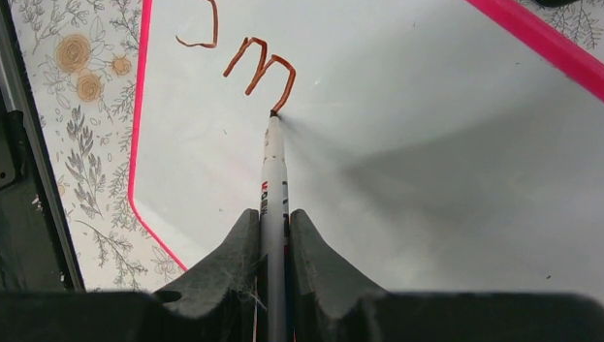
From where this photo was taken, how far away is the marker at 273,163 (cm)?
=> It's roughly 15.7 centimetres from the lens.
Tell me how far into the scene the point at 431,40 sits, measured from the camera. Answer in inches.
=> Estimated at 4.9 inches.
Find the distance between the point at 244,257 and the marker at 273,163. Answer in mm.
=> Close to 64 millimetres.
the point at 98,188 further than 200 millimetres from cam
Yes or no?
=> yes
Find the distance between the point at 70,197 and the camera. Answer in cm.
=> 38.8 centimetres or so.
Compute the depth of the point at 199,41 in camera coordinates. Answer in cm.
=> Close to 18.8 centimetres.
